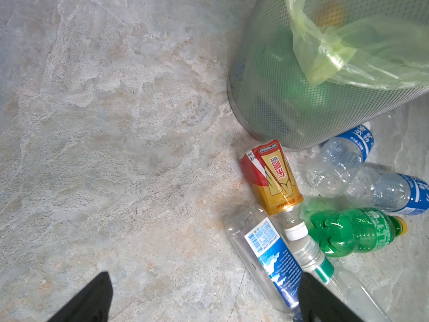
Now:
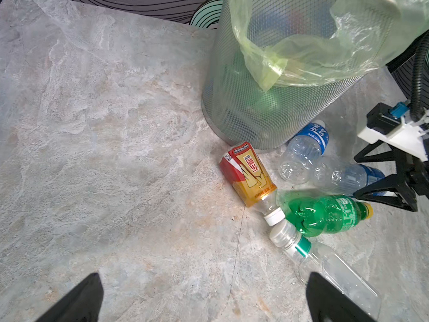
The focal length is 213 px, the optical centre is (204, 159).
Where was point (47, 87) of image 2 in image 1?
[53, 47]
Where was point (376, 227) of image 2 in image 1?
[408, 251]
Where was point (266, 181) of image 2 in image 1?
[292, 191]
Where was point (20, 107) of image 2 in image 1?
[22, 69]
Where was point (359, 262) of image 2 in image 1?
[381, 289]
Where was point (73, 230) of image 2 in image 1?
[72, 217]
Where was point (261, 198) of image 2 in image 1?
[284, 209]
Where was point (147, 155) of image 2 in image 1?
[159, 140]
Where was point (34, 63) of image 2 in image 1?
[40, 17]
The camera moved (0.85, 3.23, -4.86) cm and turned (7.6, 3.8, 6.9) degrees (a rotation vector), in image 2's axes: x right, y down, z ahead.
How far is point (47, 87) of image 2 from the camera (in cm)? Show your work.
Same point in image 1: (53, 47)
Lens distortion: small, but non-square pixels can throw off triangulation
Estimated depth: about 38.1 cm
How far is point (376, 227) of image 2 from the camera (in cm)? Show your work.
Same point in image 1: (408, 251)
Lens distortion: small, but non-square pixels can throw off triangulation
Estimated depth: about 42.6 cm
